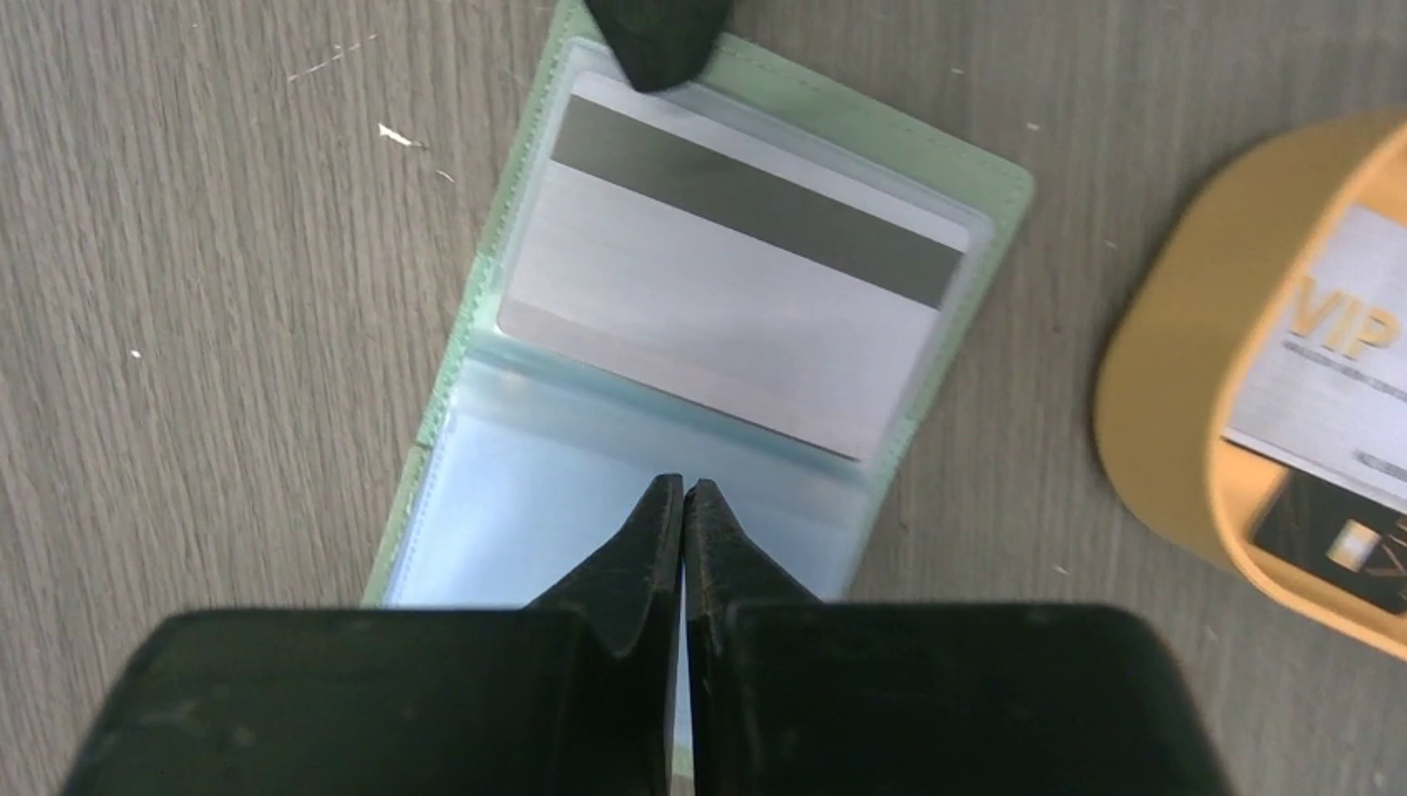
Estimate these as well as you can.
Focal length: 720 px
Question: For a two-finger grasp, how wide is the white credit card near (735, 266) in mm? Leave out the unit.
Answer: 60

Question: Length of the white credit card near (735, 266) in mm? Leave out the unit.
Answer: 94

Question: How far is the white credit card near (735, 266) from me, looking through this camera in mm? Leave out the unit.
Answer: 152

